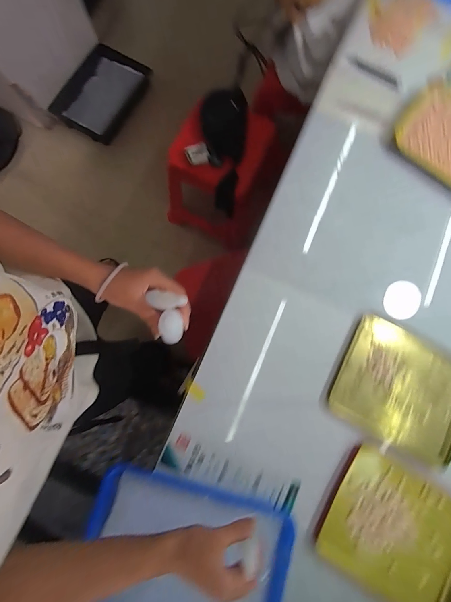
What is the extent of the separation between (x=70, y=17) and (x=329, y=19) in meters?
1.16

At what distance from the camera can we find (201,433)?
53.3 centimetres

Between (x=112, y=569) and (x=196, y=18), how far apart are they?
2.22m

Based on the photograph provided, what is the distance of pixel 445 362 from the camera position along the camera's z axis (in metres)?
0.56

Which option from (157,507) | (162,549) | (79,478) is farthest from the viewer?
(79,478)

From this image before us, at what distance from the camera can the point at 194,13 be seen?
57.31 inches

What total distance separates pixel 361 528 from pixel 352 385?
0.761 feet

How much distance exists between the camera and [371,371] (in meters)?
0.56

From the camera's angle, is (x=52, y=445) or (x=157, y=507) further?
(x=157, y=507)

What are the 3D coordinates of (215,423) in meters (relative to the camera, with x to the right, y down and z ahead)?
(-0.018, 0.208, 0.523)

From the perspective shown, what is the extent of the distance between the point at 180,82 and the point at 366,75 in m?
0.95

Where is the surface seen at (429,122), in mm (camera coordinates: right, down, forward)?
(438, -385, 572)

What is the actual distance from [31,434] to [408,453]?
603mm

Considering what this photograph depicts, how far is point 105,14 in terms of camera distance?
1420 mm

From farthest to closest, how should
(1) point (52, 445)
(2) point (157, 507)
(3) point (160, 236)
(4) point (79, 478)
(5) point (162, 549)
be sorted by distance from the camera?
(3) point (160, 236) → (4) point (79, 478) → (2) point (157, 507) → (5) point (162, 549) → (1) point (52, 445)

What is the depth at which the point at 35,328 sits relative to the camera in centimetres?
28.9

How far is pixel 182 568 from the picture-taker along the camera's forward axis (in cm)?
36.8

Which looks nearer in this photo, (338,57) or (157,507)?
(157,507)

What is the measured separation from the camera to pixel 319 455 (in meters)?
0.55

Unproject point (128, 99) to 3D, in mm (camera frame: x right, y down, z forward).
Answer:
(-475, -991, 1303)

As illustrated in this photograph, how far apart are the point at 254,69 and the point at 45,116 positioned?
1026mm

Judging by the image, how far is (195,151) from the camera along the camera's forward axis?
0.83 metres
